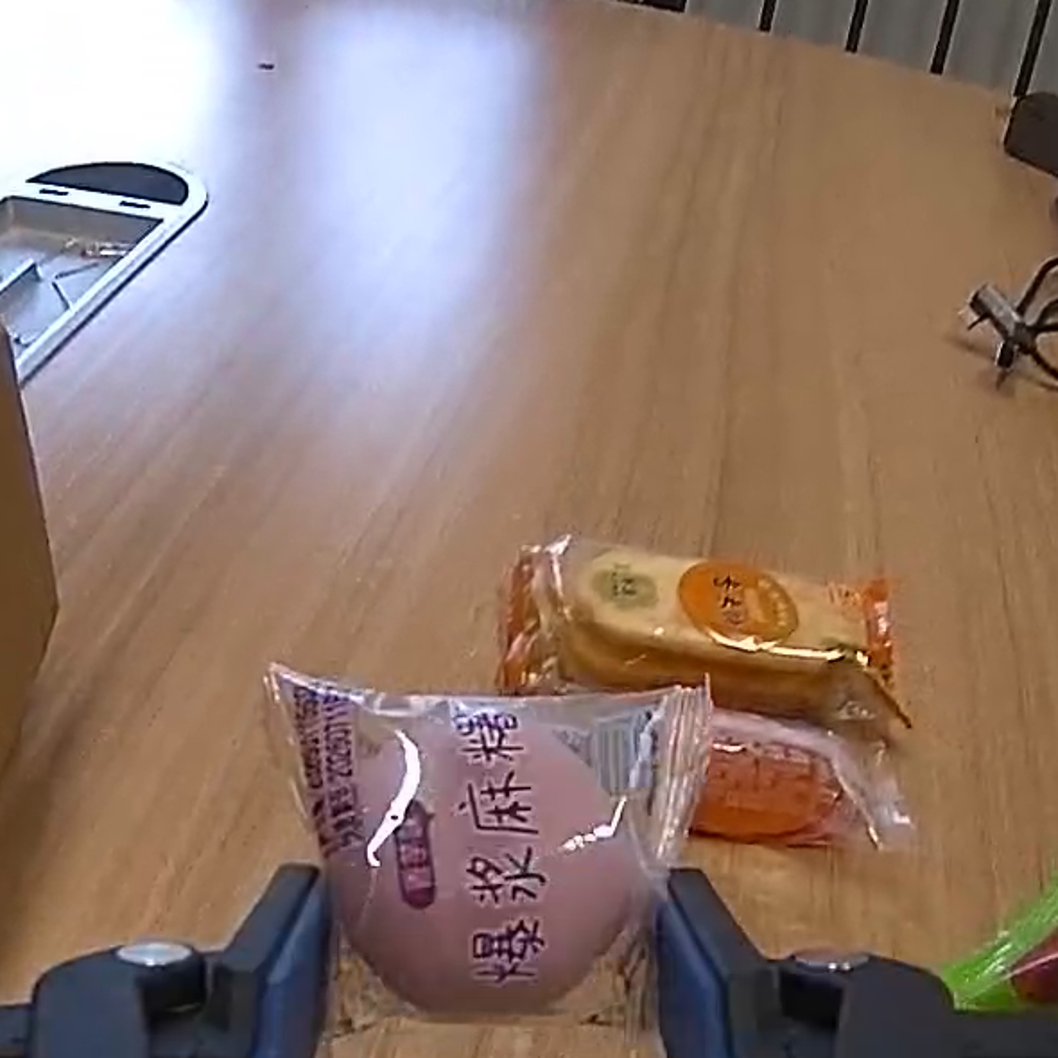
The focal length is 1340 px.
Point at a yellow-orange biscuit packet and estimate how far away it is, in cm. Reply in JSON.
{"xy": [594, 615], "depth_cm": 32.7}
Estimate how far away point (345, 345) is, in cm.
46.5
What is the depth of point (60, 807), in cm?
28.5
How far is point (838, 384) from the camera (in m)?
0.49
